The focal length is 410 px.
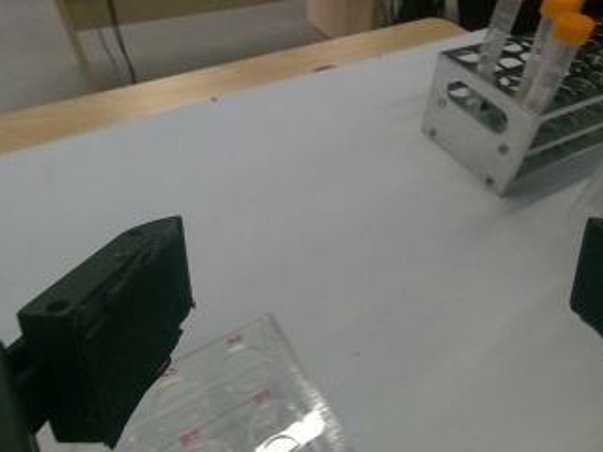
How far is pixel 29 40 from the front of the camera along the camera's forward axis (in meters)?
2.043

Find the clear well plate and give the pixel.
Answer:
(240, 396)

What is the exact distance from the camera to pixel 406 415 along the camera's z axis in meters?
0.200

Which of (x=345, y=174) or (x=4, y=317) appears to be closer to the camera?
(x=4, y=317)

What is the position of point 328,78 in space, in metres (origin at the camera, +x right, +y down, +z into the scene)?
(0.030, -0.157, 0.434)

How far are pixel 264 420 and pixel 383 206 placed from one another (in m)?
0.198

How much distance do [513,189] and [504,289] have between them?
102 millimetres

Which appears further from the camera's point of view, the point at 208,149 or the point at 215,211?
the point at 208,149

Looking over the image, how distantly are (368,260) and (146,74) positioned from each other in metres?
1.857

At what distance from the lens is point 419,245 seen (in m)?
0.275

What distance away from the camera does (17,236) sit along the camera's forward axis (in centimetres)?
28.4

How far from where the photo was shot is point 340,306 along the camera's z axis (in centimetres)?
24.4

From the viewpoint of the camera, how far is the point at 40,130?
0.400m

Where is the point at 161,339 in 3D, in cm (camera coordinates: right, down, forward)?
(-2.6, 2.2, 8.0)

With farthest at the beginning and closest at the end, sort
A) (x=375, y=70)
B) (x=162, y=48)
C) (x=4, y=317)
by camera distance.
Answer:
(x=162, y=48), (x=375, y=70), (x=4, y=317)

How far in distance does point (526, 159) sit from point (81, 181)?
0.336 metres

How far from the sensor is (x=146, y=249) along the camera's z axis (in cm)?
7.8

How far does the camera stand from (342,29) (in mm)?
2008
